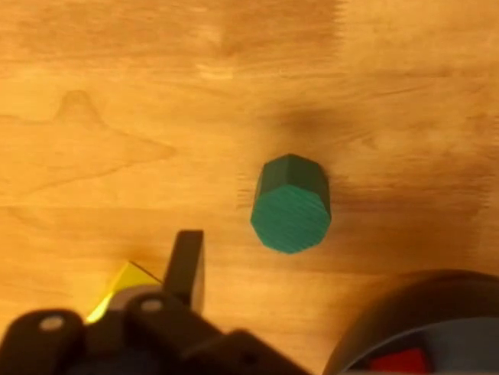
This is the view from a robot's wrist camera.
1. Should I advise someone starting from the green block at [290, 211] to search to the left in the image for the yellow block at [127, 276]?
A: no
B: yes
B
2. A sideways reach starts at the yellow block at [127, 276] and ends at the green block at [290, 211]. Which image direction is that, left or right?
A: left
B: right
B
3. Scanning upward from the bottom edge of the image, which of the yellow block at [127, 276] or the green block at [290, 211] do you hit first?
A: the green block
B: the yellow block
B
